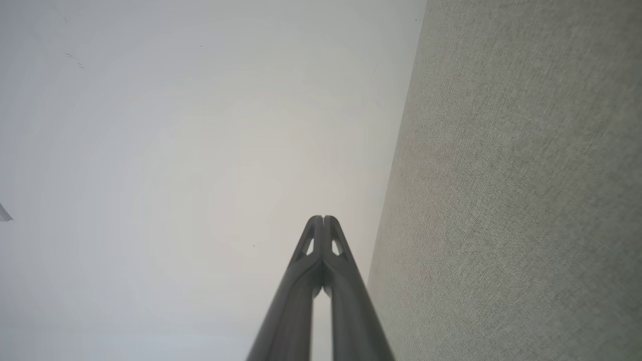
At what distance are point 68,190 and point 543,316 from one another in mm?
872

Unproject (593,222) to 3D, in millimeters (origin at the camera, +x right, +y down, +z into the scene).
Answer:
(127, 20, 108)

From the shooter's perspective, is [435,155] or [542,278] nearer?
[542,278]

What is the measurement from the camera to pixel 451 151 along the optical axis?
225 millimetres

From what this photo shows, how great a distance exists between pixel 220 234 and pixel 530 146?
70.6 cm

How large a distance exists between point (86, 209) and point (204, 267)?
33.8cm

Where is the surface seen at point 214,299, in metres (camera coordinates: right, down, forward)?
(-0.350, 0.399, 0.811)

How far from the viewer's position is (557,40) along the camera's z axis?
0.125 m

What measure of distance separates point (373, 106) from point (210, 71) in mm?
357

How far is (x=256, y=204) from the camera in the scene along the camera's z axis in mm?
642

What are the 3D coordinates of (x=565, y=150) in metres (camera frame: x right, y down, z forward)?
(0.125, -0.015, 0.122)

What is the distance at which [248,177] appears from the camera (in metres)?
0.625

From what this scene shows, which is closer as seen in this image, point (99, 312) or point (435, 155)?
point (435, 155)

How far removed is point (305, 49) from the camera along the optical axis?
49.9 cm

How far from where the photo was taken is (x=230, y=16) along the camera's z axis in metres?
0.465

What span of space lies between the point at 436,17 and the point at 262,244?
62.9 centimetres

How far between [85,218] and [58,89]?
1.072 ft

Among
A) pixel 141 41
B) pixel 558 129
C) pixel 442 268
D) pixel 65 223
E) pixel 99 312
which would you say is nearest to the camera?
pixel 558 129

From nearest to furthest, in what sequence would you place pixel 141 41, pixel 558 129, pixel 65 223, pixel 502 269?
pixel 558 129 < pixel 502 269 < pixel 141 41 < pixel 65 223

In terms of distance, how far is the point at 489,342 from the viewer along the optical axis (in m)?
0.174

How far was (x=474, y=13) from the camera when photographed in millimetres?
196

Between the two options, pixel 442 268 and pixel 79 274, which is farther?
pixel 79 274

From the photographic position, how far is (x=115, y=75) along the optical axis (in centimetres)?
49.2
